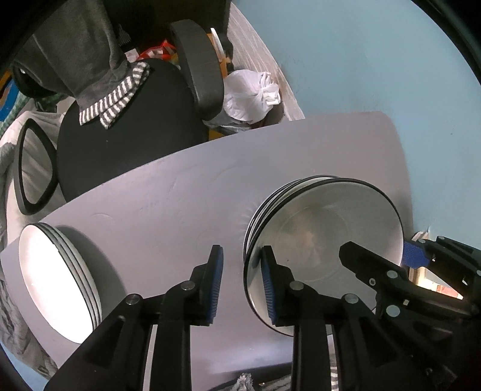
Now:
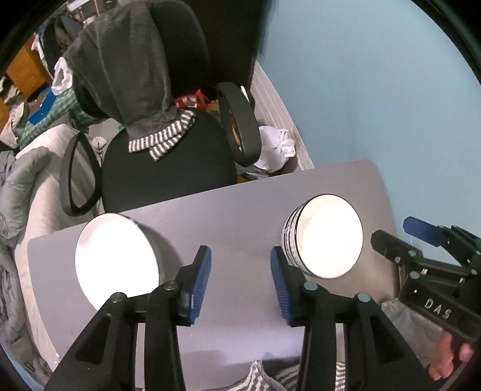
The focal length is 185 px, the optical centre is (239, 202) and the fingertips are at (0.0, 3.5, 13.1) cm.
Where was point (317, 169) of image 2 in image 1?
[309, 120]
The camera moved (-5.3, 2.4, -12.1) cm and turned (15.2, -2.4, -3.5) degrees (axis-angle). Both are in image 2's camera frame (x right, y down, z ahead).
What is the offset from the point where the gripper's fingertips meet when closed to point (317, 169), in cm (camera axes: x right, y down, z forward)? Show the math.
Same point in image 1: (309, 120)
Lens distortion: too large to triangulate
Estimated depth ≈ 32.9 cm
Right of the camera ≈ 14.8 cm
Down from the camera ≈ -6.4 cm
From the fingertips = (right, down, depth) − fingertips = (14.8, -6.4, 32.9) − (0.0, 3.5, 13.1) = (14.8, -9.9, 19.8) cm
Between the fingers? no
